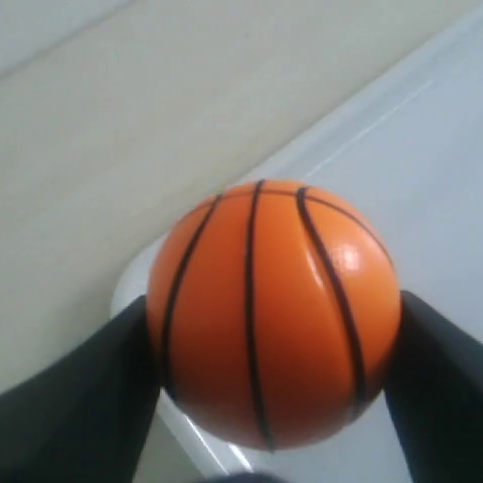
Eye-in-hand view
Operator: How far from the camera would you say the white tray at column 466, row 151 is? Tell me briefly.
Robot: About 24.5 cm.
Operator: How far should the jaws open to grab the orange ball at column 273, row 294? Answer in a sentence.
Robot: It's about 5.3 cm across.
